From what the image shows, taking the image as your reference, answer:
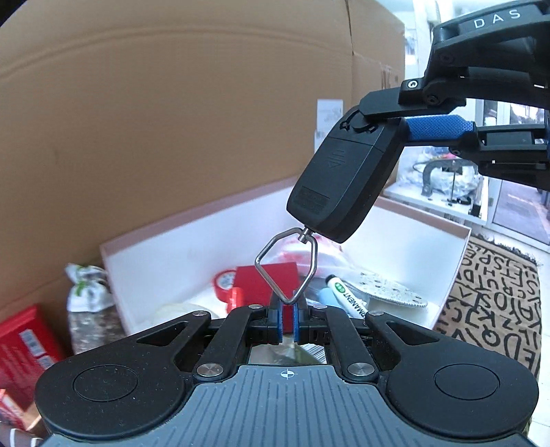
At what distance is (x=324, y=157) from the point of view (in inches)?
5.92

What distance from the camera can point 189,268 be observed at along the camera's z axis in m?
0.303

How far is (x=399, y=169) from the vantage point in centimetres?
73.5

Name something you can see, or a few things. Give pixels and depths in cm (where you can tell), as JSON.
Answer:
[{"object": "white open box", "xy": [155, 261], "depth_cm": 26.6}, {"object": "red package", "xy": [24, 347]}, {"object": "black hand-held hanging scale", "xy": [344, 182], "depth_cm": 13.3}, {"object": "marker", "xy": [347, 296], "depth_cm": 25.4}, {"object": "red box", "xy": [252, 285], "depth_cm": 25.1}, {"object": "wrapped packet", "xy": [86, 285], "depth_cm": 19.0}]

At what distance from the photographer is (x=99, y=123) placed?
0.576ft

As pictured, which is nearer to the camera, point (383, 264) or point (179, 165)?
point (179, 165)

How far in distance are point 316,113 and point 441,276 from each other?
0.980 ft

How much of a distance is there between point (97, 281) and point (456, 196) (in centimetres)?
77.8

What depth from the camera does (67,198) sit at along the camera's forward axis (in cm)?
17.5

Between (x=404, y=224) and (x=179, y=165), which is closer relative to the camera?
(x=179, y=165)

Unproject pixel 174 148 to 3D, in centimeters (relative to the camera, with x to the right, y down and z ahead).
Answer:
(-11.8, -9.1, 24.3)

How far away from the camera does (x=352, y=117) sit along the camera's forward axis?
0.471 ft

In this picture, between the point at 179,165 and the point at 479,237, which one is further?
the point at 479,237

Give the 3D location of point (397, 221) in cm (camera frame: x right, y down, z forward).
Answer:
(13.8, -1.6, 29.8)

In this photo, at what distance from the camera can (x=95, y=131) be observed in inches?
6.90

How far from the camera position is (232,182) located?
1.035 ft

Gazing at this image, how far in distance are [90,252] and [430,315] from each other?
39.2 cm

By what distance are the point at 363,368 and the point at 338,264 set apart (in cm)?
24.0
